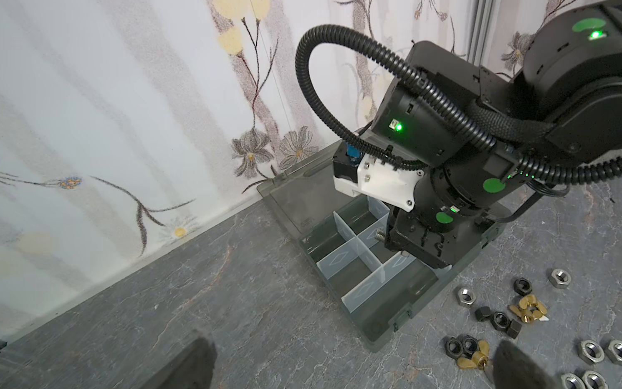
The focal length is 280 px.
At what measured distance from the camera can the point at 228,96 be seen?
53.0 cm

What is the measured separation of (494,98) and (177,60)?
0.465 metres

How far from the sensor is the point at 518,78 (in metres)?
0.168

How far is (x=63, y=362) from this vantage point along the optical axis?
1.552ft

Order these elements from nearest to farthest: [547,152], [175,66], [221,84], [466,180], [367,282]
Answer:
[547,152] → [466,180] → [367,282] → [175,66] → [221,84]

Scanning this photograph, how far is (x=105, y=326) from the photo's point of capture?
0.496 meters

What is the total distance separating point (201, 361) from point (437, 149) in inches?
6.53

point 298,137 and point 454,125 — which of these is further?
point 298,137

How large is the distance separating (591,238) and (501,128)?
17.30 inches

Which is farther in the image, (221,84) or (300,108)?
(300,108)

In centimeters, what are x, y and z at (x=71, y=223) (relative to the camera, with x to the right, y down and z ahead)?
(-37.5, 4.2, 50.4)

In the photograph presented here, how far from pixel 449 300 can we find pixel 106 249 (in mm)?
587

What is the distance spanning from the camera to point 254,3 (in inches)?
18.84

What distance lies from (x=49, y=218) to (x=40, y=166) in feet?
0.264

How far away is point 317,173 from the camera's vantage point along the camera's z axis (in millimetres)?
619

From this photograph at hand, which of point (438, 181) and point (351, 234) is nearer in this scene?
point (438, 181)

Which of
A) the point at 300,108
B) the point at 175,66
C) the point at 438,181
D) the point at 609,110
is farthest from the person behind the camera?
the point at 300,108

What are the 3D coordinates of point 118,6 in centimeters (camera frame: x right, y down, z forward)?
(-25.1, -23.4, 40.7)

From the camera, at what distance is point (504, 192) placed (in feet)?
0.585

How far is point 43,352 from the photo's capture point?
494 mm

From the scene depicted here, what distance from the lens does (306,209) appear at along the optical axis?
1.832 ft

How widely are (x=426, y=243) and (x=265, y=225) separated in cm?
36.2

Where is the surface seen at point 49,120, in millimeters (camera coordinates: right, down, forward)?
(-348, -94, 432)
